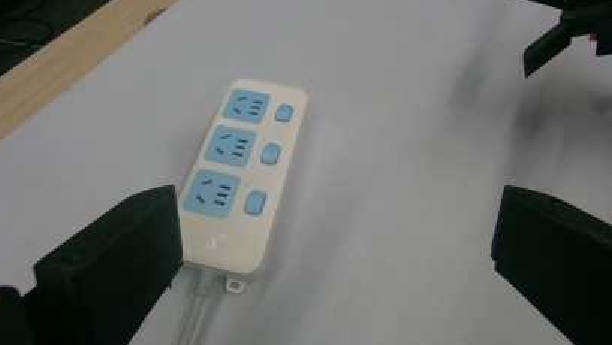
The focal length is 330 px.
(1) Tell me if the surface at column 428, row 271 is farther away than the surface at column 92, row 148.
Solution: nope
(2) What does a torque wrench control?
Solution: How tightly a fastener is turned
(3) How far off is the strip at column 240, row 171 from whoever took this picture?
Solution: about 0.245 metres
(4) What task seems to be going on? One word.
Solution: Grasping
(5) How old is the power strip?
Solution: I can't tell its age from the photo.
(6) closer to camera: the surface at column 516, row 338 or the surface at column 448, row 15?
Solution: the surface at column 516, row 338
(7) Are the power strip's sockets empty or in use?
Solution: All empty
